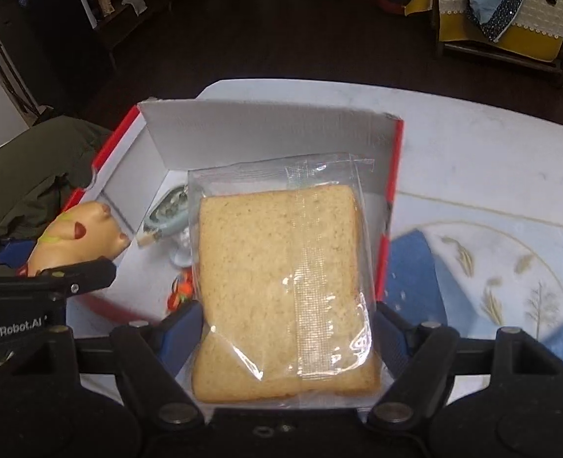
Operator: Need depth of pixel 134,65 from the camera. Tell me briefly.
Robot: Around 2093 millimeters.
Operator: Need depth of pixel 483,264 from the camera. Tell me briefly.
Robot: Around 317 millimeters.
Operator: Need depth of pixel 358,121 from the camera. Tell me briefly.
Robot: Around 308 millimeters.
